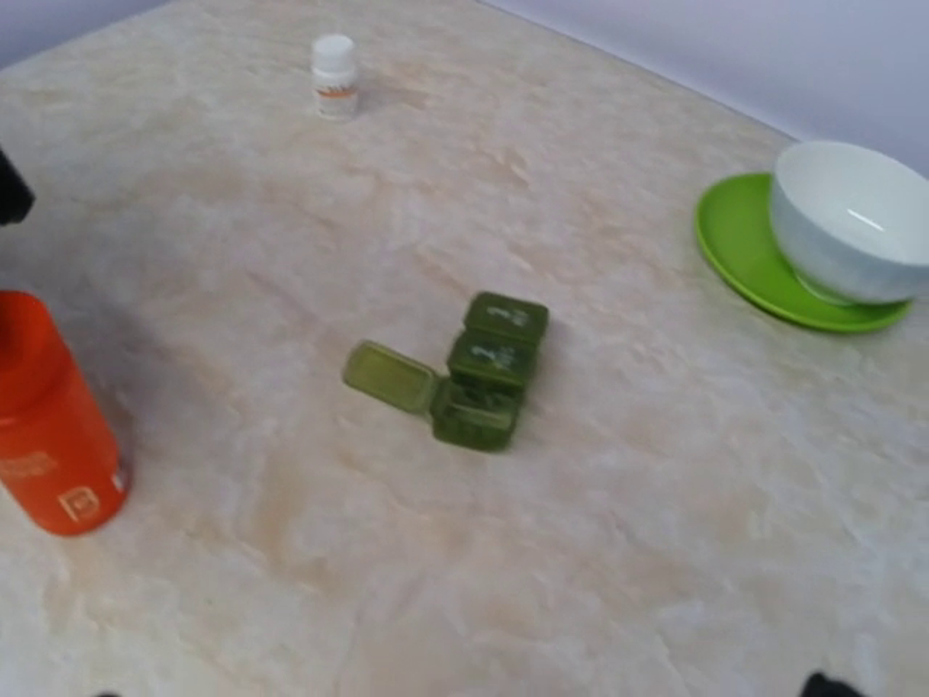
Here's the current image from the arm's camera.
Could you tell me the width of the tiny white bottle near (334, 50)? (Unit: centimeters)
3.2 cm

The tiny white bottle near (334, 50), length end to end? (Unit: centimeters)
6.2 cm

